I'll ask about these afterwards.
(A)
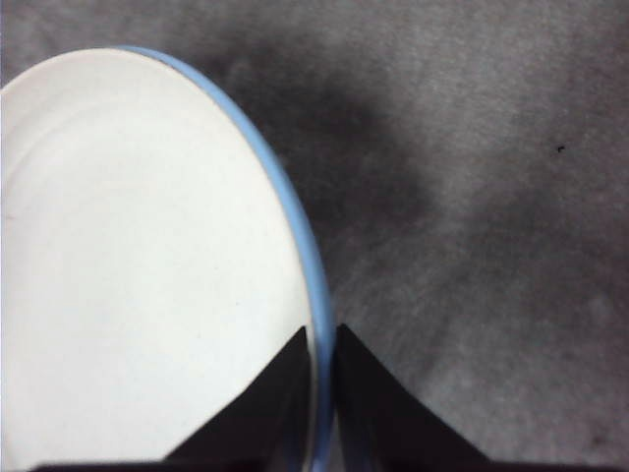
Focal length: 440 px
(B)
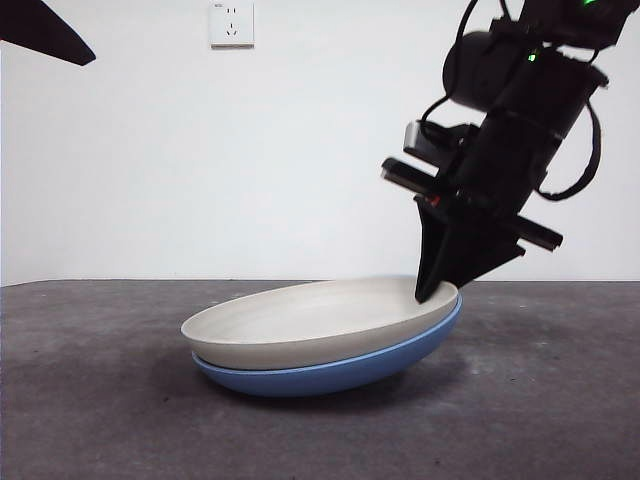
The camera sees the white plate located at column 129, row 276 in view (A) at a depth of 0.150 meters.
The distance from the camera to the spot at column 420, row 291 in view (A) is 0.155 meters.
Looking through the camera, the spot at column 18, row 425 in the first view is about 0.173 meters away.
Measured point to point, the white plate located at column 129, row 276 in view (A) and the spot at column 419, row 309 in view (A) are 0.100 meters apart.
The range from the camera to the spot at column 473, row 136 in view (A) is 0.152 meters.
